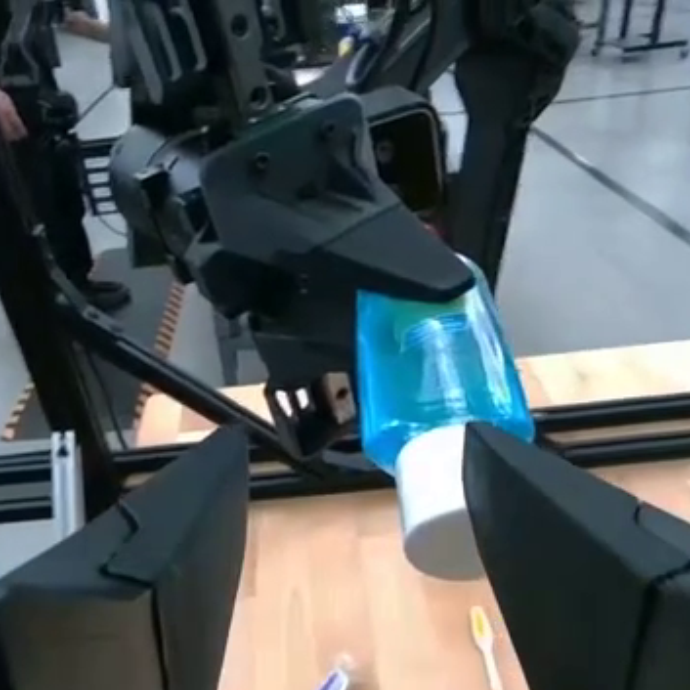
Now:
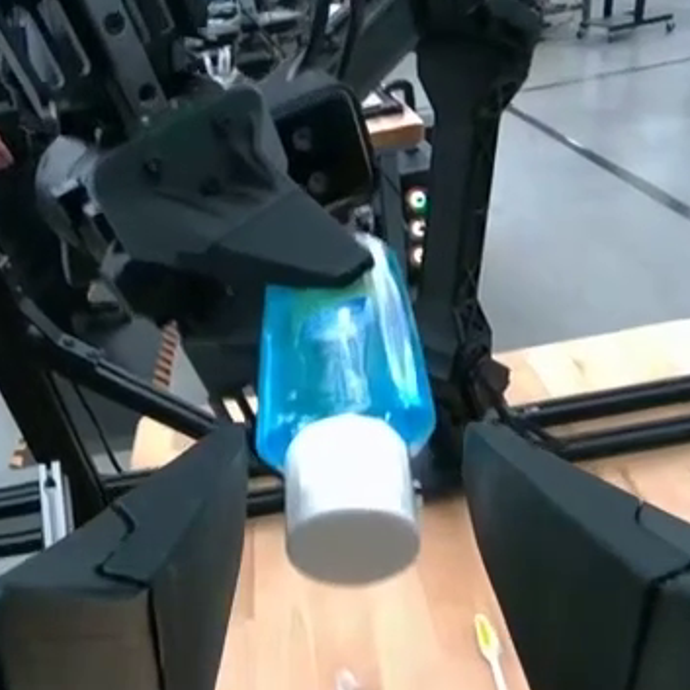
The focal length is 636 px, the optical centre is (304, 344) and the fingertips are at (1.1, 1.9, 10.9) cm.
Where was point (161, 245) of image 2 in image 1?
[260, 241]
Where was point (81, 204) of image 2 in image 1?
[166, 191]
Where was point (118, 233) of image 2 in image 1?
[216, 225]
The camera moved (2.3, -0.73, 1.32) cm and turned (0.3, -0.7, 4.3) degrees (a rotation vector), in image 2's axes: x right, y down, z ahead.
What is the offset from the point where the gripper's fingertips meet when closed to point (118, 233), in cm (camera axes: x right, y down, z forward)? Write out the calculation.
Match in image 1: (216, 225)
Lens distortion: small
Corrected for the turn = (216, 225) rotated by (-0.3, 0.7, -4.3) degrees = (215, 235)
Parallax in x = 215 − 118 = 97 px
Pixels from centre = 215 − 304 = -89 px
Depth = (focal length × move right − pixels from centre × move ahead) / parallax = (636 × 2.3 − (-89) × 1.32) / 97 = (1462.8 − (-117.48)) / 97 = 1580.28 / 97 = 16.3 cm
Right of the camera = (x − centre x) × depth / focal length = (118 − 304) × 16.3 / 636 = -4.8 cm
Down from the camera = (y − centre y) × depth / focal length = (233 − 344) × 16.3 / 636 = -2.8 cm
From the fingertips = (right, down, depth) − fingertips = (-4.8, -2.8, 16.3) − (1.1, 1.9, 10.9) = (-5.9, -4.7, 5.4) cm
Between the fingers? no
